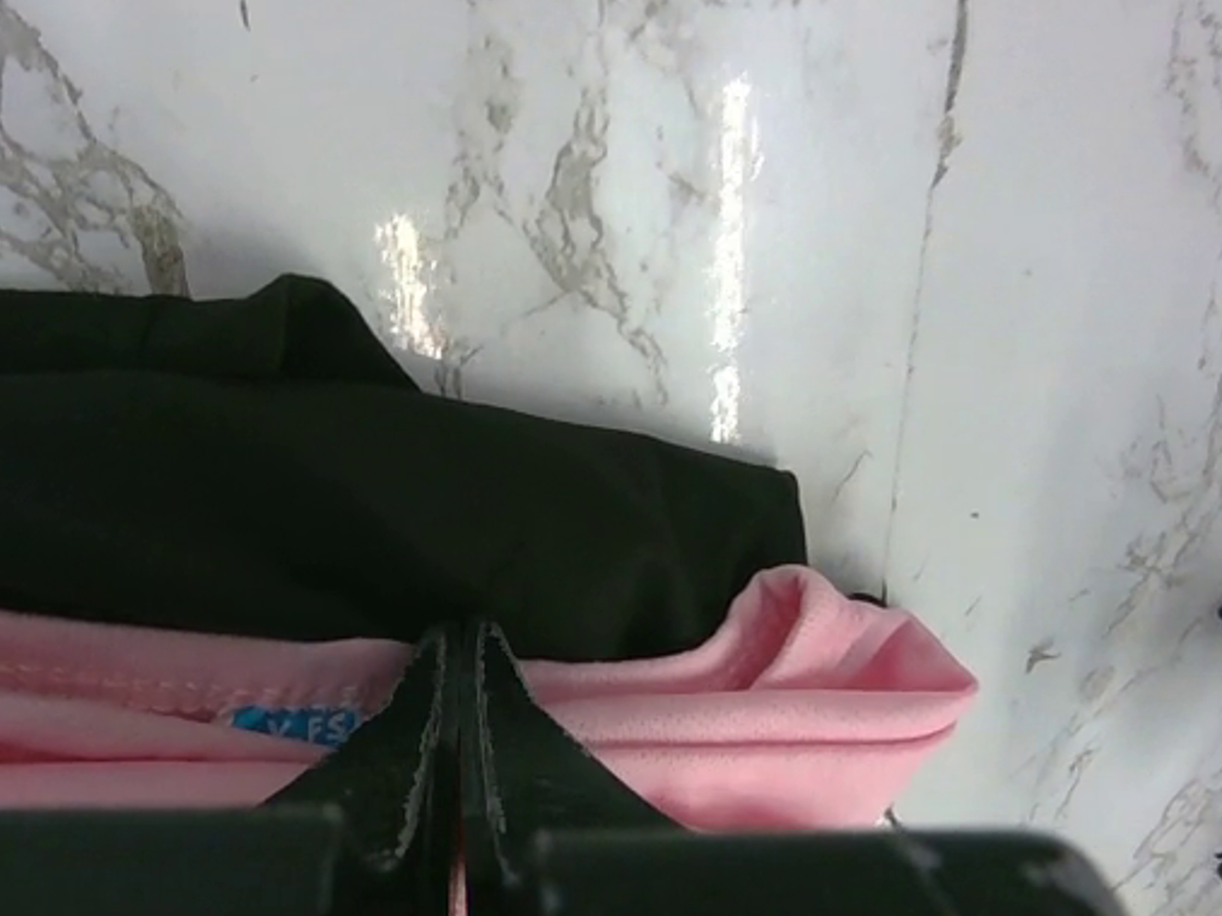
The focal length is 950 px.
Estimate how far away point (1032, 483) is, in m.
0.215
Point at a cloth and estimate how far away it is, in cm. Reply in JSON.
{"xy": [225, 466], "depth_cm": 12.8}
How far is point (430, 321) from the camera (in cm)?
14.8
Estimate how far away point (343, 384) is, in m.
0.136
